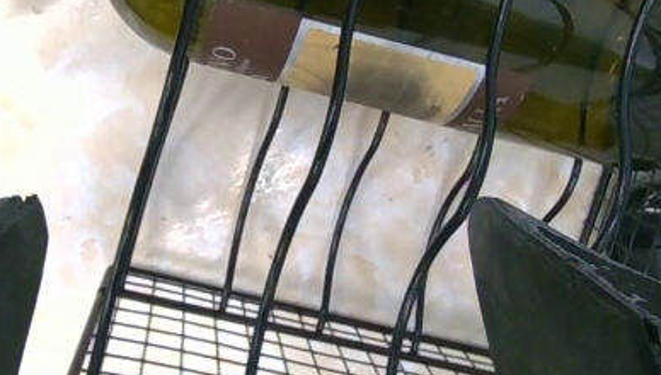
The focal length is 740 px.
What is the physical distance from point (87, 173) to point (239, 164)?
63mm

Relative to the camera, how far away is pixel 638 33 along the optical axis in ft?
0.68

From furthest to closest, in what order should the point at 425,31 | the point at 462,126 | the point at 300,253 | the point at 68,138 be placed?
the point at 300,253, the point at 68,138, the point at 462,126, the point at 425,31

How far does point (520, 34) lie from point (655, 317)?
0.520 feet

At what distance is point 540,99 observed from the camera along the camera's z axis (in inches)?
9.58

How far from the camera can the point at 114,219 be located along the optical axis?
30.4cm

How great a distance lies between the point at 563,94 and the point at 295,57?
0.290 ft

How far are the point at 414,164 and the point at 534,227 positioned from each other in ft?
0.64

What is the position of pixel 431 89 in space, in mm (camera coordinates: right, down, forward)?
(31, -31, 233)

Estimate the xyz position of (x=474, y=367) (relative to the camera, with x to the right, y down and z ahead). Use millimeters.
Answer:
(63, 79, 345)

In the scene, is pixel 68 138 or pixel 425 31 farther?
pixel 68 138

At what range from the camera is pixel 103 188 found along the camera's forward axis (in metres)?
0.30

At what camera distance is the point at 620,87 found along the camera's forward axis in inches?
9.08

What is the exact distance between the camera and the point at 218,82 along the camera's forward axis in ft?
0.97

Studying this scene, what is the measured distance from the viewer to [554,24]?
0.23m

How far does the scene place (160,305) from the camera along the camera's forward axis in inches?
12.40

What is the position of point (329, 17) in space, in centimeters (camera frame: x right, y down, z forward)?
(0.0, -5.1, 21.8)

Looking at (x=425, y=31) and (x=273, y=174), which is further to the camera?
(x=273, y=174)

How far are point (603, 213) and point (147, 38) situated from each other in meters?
0.21

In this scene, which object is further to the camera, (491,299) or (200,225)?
(200,225)

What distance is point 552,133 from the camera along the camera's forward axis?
25.3 cm

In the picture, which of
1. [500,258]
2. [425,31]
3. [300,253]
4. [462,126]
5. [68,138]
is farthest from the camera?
[300,253]

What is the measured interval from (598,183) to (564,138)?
0.278 ft
